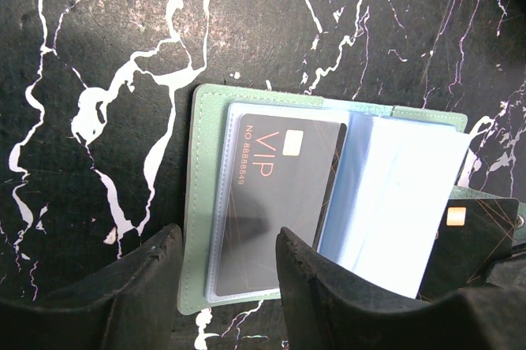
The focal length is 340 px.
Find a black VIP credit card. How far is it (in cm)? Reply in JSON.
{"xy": [289, 147], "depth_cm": 14.7}
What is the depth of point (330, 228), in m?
0.171
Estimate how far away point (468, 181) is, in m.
0.217
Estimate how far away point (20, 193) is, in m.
0.122
